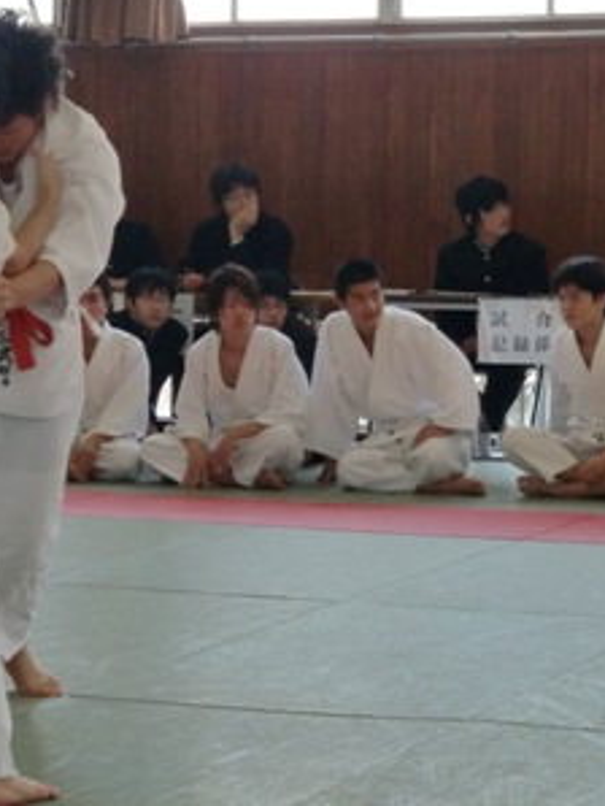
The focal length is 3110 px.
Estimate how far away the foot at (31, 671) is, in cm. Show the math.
Edges: (16, 653), (58, 697)
True size ~ 13.3 cm
Size in the image = sqrt((58 - 16)**2 + (697 - 653)**2) = 61 px
Depth = focal length * true size / size in the image = 3110 * 13.3 / 61 = 678.1 cm
